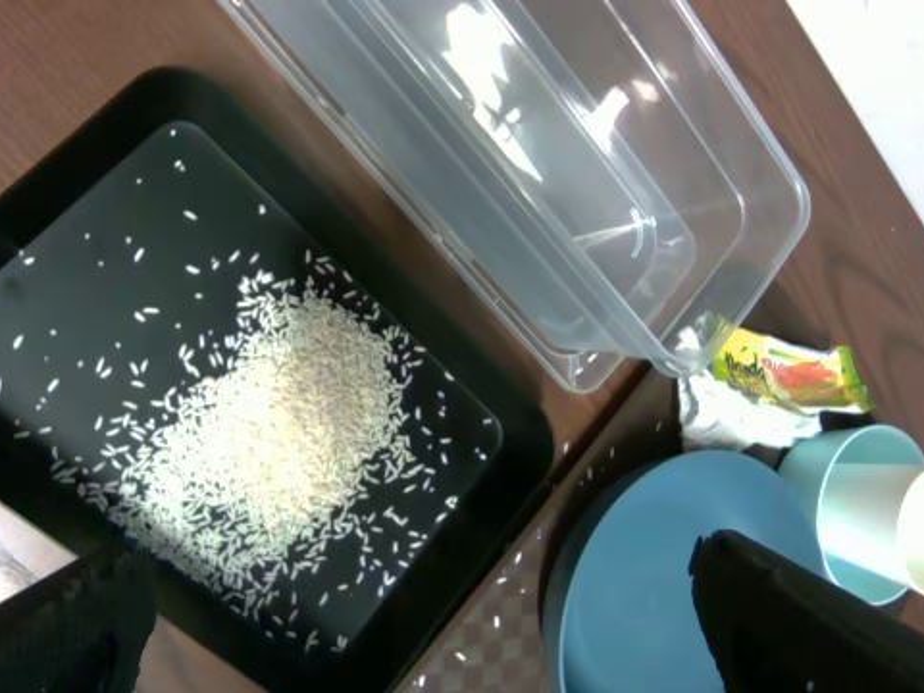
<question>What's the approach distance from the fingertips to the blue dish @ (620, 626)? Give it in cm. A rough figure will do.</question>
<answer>20 cm from the fingertips.</answer>
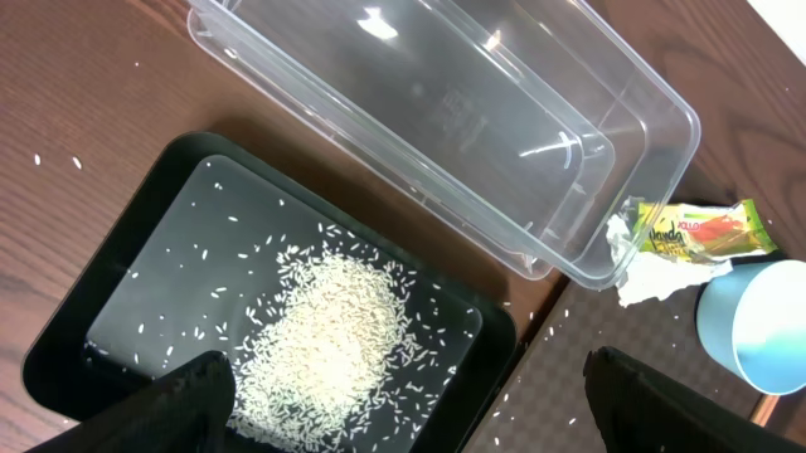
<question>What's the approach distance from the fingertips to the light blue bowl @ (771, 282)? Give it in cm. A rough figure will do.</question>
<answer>25 cm from the fingertips.</answer>
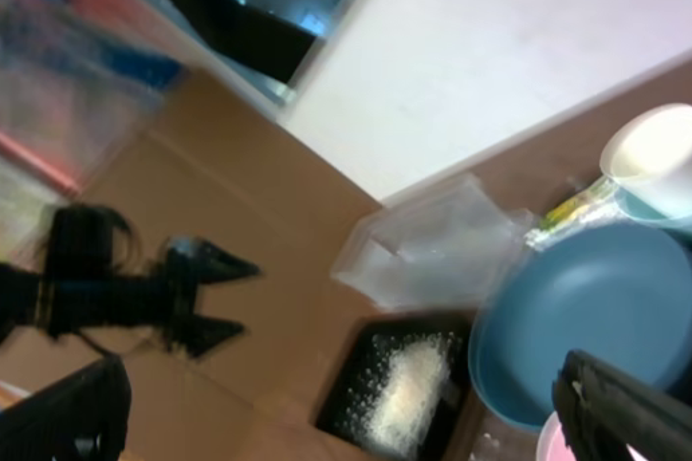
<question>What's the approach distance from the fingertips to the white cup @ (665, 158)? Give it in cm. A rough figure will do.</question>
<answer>26 cm from the fingertips.</answer>
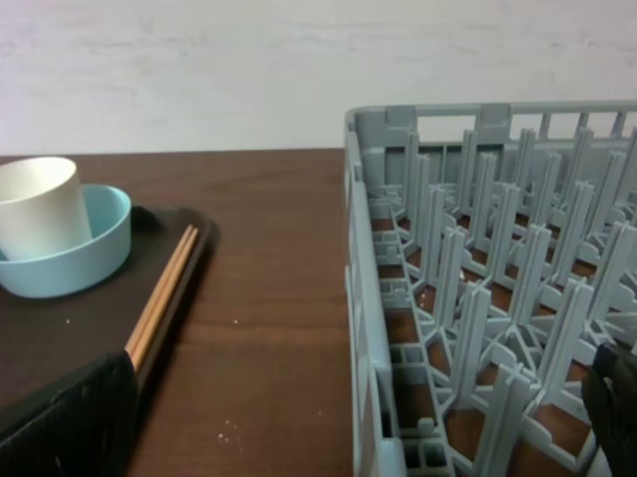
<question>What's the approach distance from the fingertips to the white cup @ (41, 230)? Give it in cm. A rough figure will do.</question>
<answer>23 cm from the fingertips.</answer>
